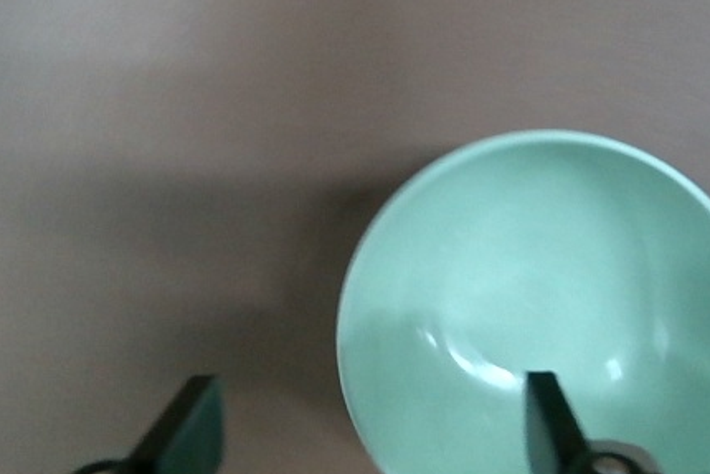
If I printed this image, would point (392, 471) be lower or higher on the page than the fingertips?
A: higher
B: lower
B
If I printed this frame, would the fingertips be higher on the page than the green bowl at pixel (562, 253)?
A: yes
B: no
B
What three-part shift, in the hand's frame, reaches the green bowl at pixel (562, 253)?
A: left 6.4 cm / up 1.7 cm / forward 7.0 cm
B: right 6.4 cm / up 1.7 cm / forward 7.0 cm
B
